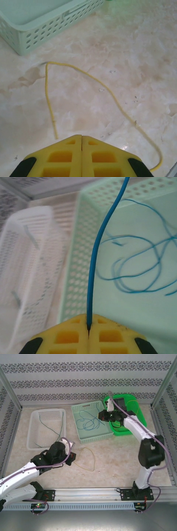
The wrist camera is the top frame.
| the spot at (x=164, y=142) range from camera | 29.1 centimeters. |
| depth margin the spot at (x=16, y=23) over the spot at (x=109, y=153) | 19.0 centimeters. |
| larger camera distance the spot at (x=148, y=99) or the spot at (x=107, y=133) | The spot at (x=148, y=99). |
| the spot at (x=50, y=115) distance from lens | 23.0 centimeters. |
